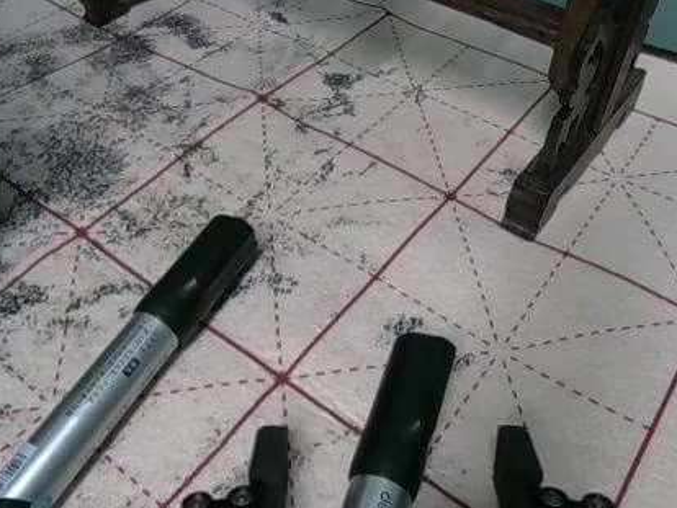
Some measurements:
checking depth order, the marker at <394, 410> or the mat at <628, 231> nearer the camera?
That would be the marker.
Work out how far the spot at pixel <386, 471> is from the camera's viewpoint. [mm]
Close to 165mm.
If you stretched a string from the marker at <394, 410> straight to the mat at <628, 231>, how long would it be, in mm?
approx 124mm
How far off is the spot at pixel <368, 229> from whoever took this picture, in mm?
Depth: 241mm.
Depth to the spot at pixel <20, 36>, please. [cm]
Somewhere near 33.4cm.
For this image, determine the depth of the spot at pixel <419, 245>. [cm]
That's 23.5cm.
